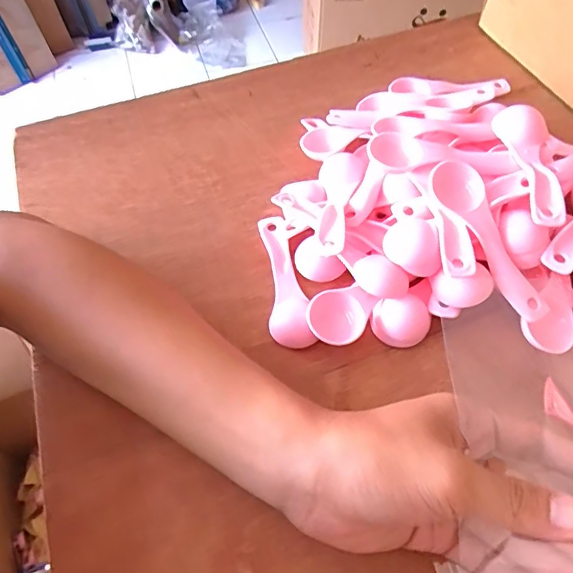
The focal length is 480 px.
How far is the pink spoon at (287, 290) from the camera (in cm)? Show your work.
Edge pixels: (267, 217), (296, 349)
Physical span parallel to the image plane: about 9.3 cm
Span in the image = sqrt((296 - 267)^2 + (349 - 217)^2) = 135 px
Distance = focal length * physical span / span in the image = 480 * 9.3 / 135 = 33.1 cm
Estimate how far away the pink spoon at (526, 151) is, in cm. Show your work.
Edge pixels: (509, 106), (563, 224)
Physical span parallel to the image plane: about 8.5 cm
Span in the image = sqrt((563 - 509)^2 + (224 - 106)^2) = 130 px
Distance = focal length * physical span / span in the image = 480 * 8.5 / 130 = 31.4 cm
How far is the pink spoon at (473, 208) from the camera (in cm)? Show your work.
Edge pixels: (446, 160), (529, 321)
Physical span parallel to the image plane: about 11.4 cm
Span in the image = sqrt((529 - 446)^2 + (321 - 160)^2) = 181 px
Distance = focal length * physical span / span in the image = 480 * 11.4 / 181 = 30.2 cm
